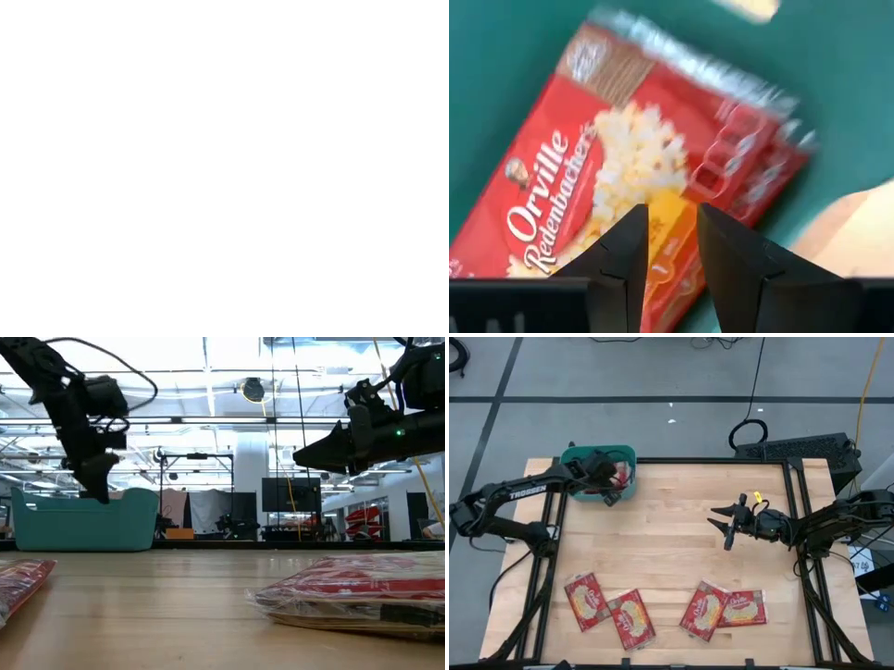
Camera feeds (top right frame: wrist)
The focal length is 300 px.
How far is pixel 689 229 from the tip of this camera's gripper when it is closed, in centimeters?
2.3

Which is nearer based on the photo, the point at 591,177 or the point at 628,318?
the point at 628,318

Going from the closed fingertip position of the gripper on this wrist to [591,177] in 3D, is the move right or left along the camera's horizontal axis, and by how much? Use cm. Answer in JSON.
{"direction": "left", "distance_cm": 3.9}

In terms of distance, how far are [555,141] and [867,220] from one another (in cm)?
18.1

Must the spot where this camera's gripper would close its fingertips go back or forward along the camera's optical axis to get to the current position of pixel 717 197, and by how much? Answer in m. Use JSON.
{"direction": "forward", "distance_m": 0.026}

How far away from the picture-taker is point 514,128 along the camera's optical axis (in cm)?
18.9

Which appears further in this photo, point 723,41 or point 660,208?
point 723,41

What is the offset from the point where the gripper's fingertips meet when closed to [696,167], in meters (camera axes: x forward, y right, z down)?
(0.024, 0.010, -0.020)

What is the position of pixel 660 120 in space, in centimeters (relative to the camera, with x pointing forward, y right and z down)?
(13.8, -0.6, -2.1)

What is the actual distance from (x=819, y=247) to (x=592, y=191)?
138 mm

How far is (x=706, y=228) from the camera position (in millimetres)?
94

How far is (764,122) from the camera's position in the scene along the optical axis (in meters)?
0.14

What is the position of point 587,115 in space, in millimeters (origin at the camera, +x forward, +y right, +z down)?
(140, -40, -24)

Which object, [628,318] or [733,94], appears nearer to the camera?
[628,318]

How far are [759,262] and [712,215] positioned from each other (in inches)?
1.17

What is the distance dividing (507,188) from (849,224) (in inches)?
7.54

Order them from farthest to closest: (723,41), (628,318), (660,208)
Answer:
(723,41)
(660,208)
(628,318)

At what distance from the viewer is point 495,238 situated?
137 mm

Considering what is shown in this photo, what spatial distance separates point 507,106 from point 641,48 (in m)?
0.10

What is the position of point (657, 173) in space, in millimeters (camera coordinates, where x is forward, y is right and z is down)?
(136, -7, 3)

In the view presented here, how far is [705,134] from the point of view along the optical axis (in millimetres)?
136

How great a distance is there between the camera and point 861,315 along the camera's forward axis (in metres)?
0.04

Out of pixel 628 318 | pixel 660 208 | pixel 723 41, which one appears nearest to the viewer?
pixel 628 318

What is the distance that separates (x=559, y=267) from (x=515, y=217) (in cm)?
3.2

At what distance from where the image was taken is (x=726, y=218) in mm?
91

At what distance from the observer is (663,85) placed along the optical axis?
13.9 cm

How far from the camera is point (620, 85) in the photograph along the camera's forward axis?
139 millimetres
